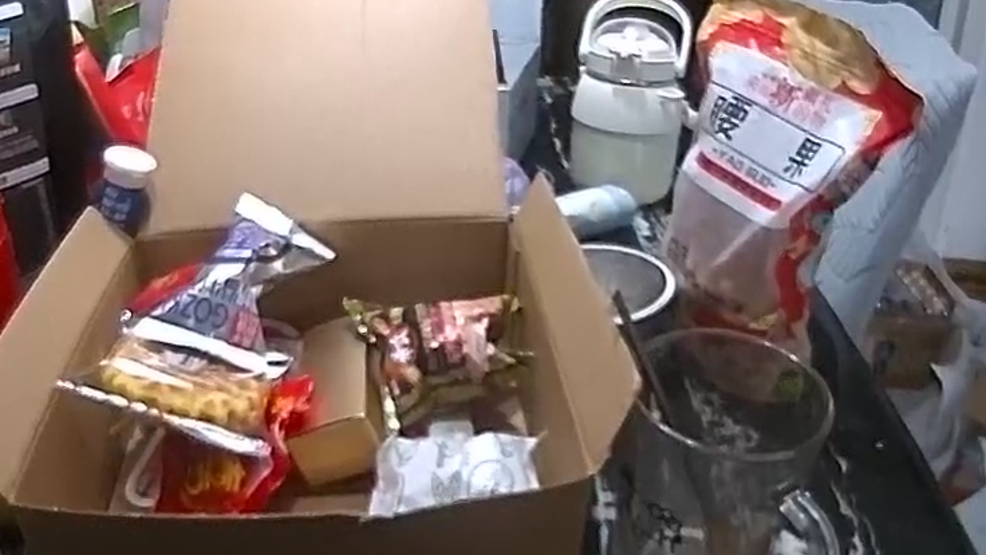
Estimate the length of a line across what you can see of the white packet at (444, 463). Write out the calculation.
True size ≈ 7.6 cm
Edges: (375, 477), (534, 447)
Size in pixels = √((534 − 375)² + (477 − 447)²) = 162 px
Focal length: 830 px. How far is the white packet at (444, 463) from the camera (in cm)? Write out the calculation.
Depth = focal length × true size ÷ size in pixels = 830 × 7.6 ÷ 162 = 38.9 cm
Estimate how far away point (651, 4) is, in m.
0.687
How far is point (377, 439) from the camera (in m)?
0.405
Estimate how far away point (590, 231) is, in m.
0.675
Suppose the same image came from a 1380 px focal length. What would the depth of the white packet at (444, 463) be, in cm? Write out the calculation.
Depth = focal length × true size ÷ size in pixels = 1380 × 7.6 ÷ 162 = 64.7 cm
